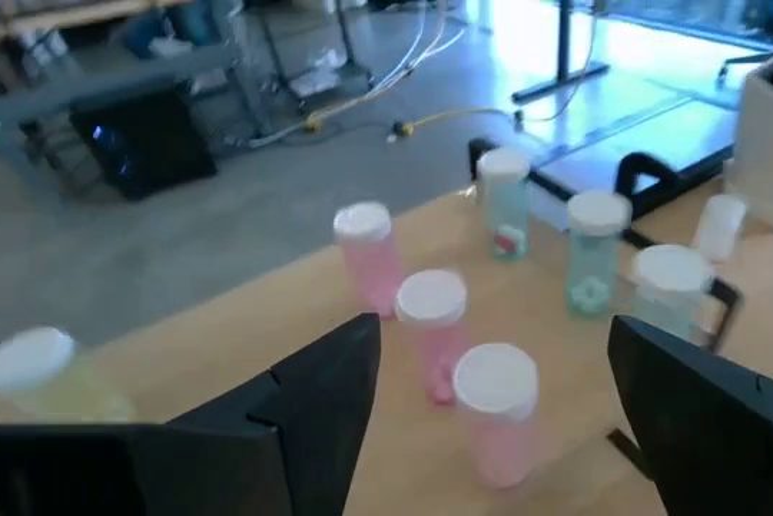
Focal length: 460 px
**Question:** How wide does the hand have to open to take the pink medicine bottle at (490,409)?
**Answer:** 0.02 m

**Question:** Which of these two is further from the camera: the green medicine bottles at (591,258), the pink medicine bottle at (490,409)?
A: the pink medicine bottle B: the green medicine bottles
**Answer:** B

